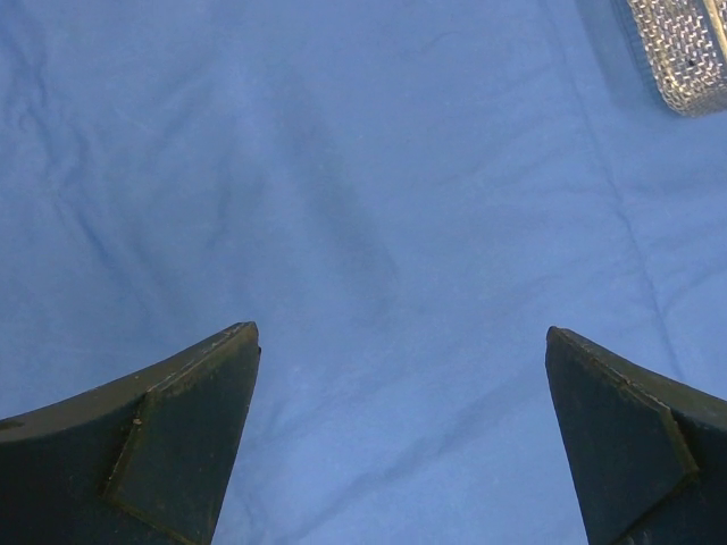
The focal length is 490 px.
- the surface at (291, 301) camera depth (metres): 0.305
- the surface at (649, 501) camera depth (metres): 0.082
- the surface at (289, 407) camera depth (metres): 0.306
- the surface at (245, 447) camera depth (metres): 0.304
- the surface at (368, 501) camera depth (metres): 0.312
